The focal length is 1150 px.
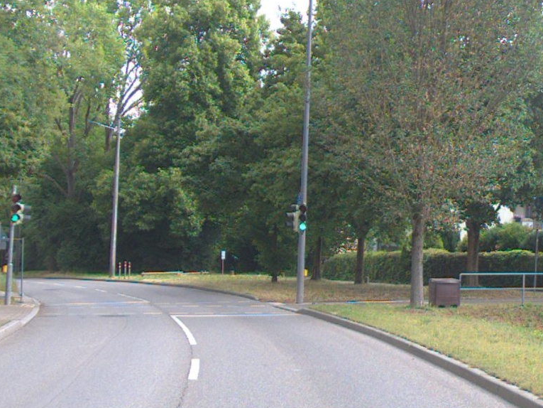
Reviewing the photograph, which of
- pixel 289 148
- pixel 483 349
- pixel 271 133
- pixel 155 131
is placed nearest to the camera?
pixel 483 349

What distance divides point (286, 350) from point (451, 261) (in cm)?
3395

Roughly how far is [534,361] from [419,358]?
3.19 meters

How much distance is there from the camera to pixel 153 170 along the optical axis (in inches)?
3118

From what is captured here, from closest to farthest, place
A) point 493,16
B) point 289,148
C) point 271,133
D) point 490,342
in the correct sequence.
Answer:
1. point 490,342
2. point 493,16
3. point 271,133
4. point 289,148

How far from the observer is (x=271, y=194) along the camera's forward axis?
1765 inches

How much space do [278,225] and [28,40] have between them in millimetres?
12083

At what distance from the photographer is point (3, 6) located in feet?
116

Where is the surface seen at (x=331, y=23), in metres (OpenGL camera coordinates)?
(1.46, 4.13, -27.76)

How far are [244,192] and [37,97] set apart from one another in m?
11.6

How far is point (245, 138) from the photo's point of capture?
4716cm

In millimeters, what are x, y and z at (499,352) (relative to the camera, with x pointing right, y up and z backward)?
(3247, -2025, -16087)

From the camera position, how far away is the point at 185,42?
7831 cm

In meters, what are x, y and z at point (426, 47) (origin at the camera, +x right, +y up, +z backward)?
(3.82, 3.66, -28.13)

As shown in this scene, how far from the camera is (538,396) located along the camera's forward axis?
38.0ft

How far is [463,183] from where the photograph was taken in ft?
100

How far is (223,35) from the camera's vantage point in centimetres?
7806

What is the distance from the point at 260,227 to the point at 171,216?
1031 inches

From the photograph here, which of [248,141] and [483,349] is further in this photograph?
[248,141]

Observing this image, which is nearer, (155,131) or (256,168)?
(256,168)

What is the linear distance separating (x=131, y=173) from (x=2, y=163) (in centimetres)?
3198

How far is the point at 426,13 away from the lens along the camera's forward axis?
2948 cm

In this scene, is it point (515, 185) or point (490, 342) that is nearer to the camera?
point (490, 342)
